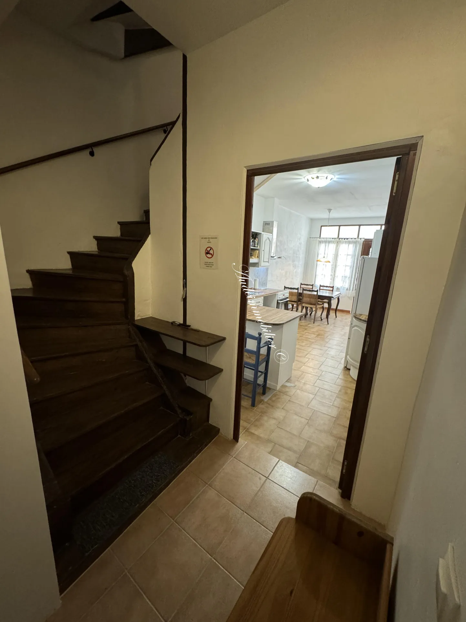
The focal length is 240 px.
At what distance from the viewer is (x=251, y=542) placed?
4.50ft

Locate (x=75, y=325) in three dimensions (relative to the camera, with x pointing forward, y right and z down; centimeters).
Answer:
(186, -121, 11)

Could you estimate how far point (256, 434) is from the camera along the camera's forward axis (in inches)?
86.8

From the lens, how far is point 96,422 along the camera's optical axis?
61.3 inches

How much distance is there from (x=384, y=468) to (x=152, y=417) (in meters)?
1.60

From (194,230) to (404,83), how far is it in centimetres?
143

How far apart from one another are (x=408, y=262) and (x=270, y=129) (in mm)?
1108

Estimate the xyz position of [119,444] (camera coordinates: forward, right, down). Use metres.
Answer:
(1.63, -0.76, 0.89)

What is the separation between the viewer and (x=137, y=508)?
1.46m

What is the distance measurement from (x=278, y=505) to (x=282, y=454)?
1.45ft

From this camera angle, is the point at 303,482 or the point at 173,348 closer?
the point at 303,482

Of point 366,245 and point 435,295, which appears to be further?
point 366,245

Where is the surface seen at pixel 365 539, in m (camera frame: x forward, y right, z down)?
(0.91, 0.50, 0.86)

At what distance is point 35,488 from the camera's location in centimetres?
91

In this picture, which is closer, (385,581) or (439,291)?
(385,581)

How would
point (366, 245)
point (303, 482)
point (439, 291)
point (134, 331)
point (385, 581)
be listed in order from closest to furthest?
point (385, 581) → point (439, 291) → point (303, 482) → point (134, 331) → point (366, 245)

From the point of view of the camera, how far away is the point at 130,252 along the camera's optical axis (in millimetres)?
2422

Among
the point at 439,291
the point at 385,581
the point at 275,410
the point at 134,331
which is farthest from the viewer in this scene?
the point at 275,410

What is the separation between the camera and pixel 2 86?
6.56 feet

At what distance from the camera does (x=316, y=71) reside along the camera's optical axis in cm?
129

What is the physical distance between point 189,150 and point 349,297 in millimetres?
7138

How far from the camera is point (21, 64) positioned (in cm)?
207

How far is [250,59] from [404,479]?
248cm
